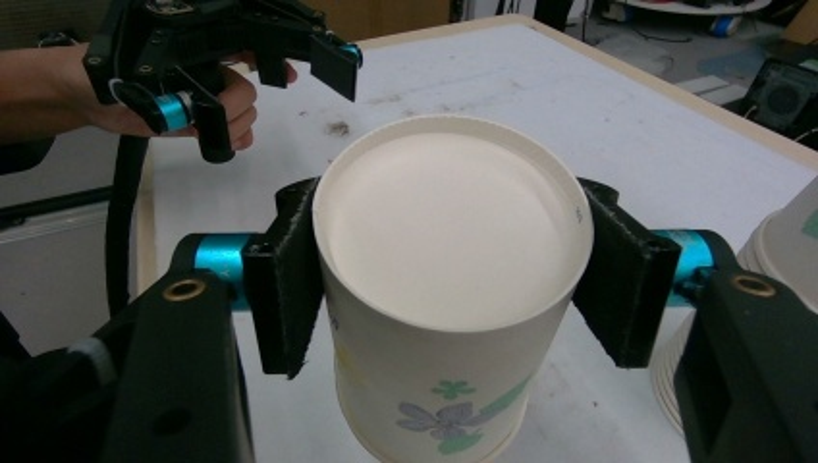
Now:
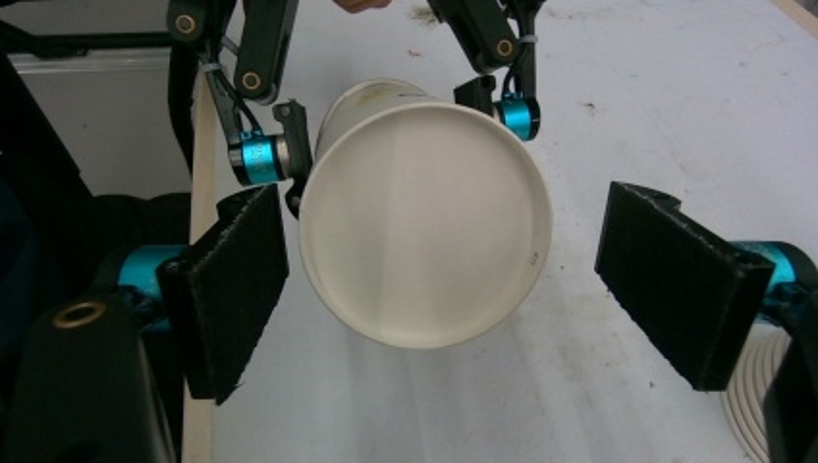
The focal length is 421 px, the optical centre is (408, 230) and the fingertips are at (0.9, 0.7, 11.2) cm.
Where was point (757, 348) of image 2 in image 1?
[671, 343]
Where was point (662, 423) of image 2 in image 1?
[612, 438]
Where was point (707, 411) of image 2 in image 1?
[648, 415]
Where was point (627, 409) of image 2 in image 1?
[578, 432]
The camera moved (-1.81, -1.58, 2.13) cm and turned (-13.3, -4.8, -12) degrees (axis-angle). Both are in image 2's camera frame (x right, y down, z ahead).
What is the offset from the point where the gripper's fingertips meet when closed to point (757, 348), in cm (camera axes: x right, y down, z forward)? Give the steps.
In image 1: (671, 343)
Lens distortion: small
Corrected for the turn = (671, 343) rotated by (13.3, 4.8, 12) degrees = (688, 302)
Parallax in x = 688 − 757 = -69 px
Pixels from centre = 688 − 408 = 280 px
Depth = (focal length × move right − pixels from centre × move ahead) / parallax = (421 × (-1.81) − 280 × 2.13) / (-69) = (-762.01 − 596.4) / (-69) = -1358.41 / (-69) = 19.7 cm
Right of the camera ≈ 16.5 cm
Down from the camera ≈ 5.6 cm
From the fingertips = (right, down, depth) − fingertips = (16.5, 5.6, 19.7) − (0.9, 0.7, 11.2) = (15.6, 4.9, 8.5) cm
Between the fingers? no
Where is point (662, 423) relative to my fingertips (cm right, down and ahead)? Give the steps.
In image 1: (612, 438)
Lens distortion: small
Corrected for the turn = (612, 438) rotated by (13.3, 4.8, 12) degrees = (600, 371)
Parallax in x = 600 − 662 = -62 px
Pixels from centre = 600 − 408 = 192 px
Depth = (focal length × move right − pixels from centre × move ahead) / parallax = (421 × (-1.81) − 192 × 2.13) / (-62) = (-762.01 − 408.96) / (-62) = -1170.97 / (-62) = 18.9 cm
Right of the camera ≈ 11.6 cm
Down from the camera ≈ 8.7 cm
From the fingertips = (right, down, depth) − fingertips = (11.6, 8.7, 18.9) − (0.9, 0.7, 11.2) = (10.7, 8.0, 7.7) cm
Between the fingers? no
